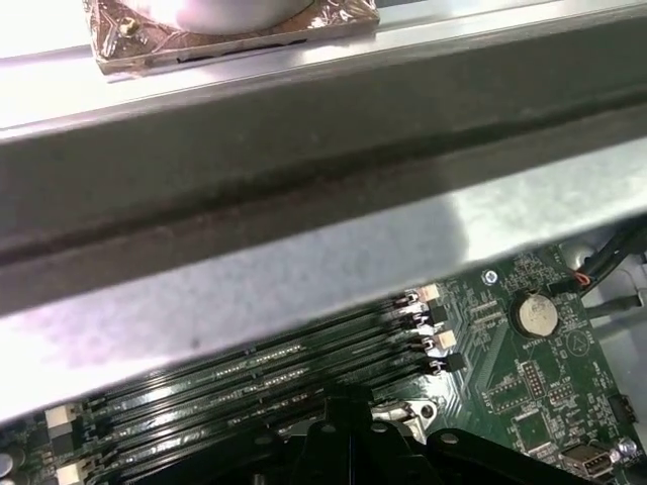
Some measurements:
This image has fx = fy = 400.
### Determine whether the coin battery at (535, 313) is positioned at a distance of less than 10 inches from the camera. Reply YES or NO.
YES

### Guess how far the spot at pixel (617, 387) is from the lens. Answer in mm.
About 194 millimetres from the camera.

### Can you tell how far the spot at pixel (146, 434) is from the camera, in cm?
The camera is 15.9 centimetres from the spot at pixel (146, 434).

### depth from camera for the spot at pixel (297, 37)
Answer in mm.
Its depth is about 228 millimetres.

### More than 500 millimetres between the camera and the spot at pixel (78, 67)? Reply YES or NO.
NO

